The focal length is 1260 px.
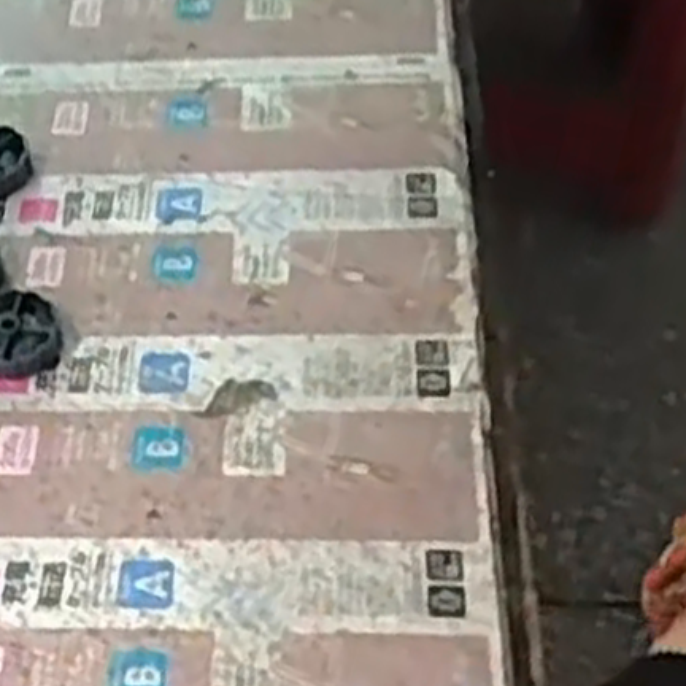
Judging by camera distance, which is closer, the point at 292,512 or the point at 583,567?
the point at 292,512

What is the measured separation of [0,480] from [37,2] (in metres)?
0.28

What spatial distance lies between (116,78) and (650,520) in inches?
31.59

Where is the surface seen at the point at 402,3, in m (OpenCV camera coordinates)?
(0.027, -0.158, 0.615)

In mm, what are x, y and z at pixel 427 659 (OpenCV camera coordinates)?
(29, 107, 424)

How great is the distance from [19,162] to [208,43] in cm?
11.5

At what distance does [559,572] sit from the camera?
1.20 m

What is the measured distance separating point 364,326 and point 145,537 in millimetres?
126

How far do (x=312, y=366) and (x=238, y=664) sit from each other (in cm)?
12.8

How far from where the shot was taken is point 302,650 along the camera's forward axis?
1.398ft

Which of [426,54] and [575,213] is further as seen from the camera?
[575,213]

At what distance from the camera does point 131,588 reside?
439 mm

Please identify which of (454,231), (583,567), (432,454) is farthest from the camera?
(583,567)

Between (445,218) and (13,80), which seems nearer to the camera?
(445,218)

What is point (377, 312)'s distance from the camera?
515 mm

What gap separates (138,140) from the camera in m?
0.58

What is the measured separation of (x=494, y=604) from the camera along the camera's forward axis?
441 millimetres

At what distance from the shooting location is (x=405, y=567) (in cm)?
44.5

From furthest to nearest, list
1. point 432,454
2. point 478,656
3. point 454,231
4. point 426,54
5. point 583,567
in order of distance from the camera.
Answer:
point 583,567 > point 426,54 > point 454,231 > point 432,454 > point 478,656

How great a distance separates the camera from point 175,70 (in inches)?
23.74

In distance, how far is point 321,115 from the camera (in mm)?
584

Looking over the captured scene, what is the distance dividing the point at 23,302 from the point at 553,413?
0.81 m

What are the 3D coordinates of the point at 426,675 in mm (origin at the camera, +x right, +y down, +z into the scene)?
(28, 112, 421)
